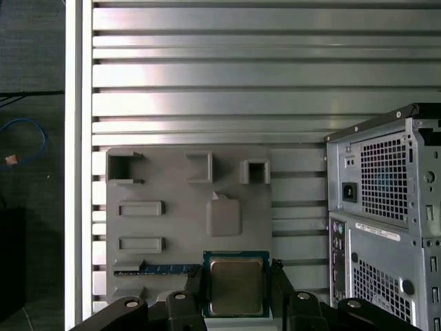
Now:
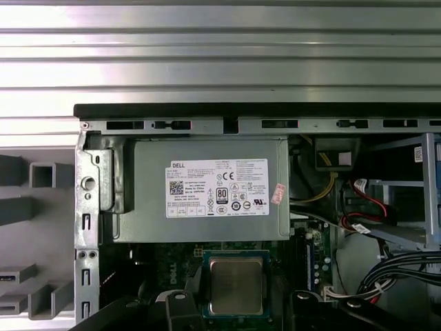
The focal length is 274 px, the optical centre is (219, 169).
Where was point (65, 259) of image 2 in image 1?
hidden
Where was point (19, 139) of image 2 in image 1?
[207, 137]
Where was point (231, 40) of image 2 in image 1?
[406, 43]
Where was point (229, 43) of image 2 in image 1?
[404, 45]
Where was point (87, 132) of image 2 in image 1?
[419, 129]
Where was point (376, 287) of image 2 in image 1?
out of view
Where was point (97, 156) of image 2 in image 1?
[435, 151]
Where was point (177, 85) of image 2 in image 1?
[356, 86]
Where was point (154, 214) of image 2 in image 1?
out of view
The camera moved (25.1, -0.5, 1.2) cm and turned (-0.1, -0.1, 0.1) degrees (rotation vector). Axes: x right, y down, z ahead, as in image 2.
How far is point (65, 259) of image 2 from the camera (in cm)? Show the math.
In image 1: hidden, so can't triangulate
Depth by eye ≈ 35.0 cm
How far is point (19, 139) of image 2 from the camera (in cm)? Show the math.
In image 1: (207, 137)
Lens distortion: small
Without the rotation = (207, 137) rotated by (0.1, 0.1, -0.1) degrees = (207, 137)
Parallax in x = 207 - 19 = 188 px
Pixels from centre = 207 - 219 = -12 px
Depth = (focal length * move right - pixels from centre * move ahead) / parallax = (274 * 25.1 - (-12) * 1.2) / 188 = (6877.4 - (-14.4)) / 188 = 6891.8 / 188 = 36.7 cm
